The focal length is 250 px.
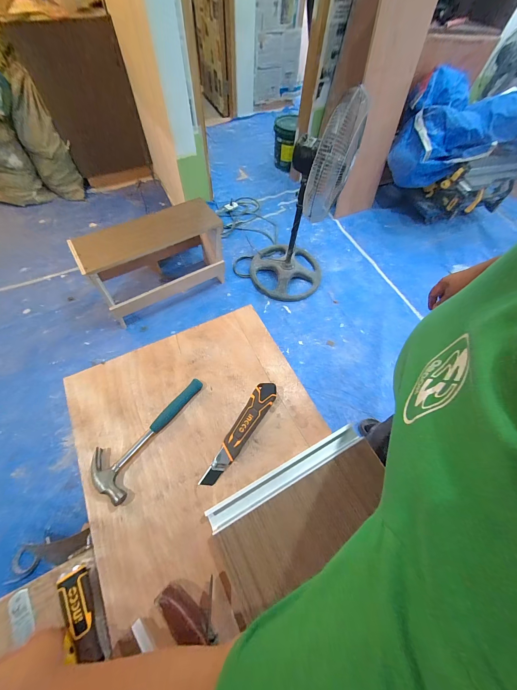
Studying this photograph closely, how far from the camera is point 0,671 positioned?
289 mm

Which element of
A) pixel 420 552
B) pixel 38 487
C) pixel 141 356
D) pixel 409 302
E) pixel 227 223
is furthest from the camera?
pixel 227 223

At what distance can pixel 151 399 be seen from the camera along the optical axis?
1.768 feet

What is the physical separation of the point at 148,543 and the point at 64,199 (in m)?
2.708

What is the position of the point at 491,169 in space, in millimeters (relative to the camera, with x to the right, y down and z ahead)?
(1453, -1094, 1579)

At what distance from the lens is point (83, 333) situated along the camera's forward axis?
4.831 feet

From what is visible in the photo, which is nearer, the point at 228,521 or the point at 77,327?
the point at 228,521

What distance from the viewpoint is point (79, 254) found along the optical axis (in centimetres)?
113.0

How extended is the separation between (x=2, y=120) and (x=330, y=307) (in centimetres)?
253.0

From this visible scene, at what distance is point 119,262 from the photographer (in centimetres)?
121.6

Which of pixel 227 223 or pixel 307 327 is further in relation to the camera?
pixel 227 223

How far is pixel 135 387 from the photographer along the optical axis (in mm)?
548

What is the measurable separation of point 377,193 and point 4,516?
117.80 inches

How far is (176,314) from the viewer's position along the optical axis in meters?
1.567

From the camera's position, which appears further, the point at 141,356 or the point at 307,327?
the point at 307,327

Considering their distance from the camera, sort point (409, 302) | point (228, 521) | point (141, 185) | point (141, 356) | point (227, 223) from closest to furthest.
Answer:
1. point (228, 521)
2. point (141, 356)
3. point (409, 302)
4. point (227, 223)
5. point (141, 185)

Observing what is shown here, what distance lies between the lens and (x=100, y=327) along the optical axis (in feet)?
4.859

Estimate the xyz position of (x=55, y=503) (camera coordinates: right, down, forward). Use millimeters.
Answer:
(-848, 659, 1055)

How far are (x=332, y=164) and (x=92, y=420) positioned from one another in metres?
1.133

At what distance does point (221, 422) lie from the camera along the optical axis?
521mm

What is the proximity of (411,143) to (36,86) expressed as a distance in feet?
8.311

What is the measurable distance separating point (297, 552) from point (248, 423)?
8.52 inches

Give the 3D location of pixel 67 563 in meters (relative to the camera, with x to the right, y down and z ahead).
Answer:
(-0.314, 0.360, 0.417)
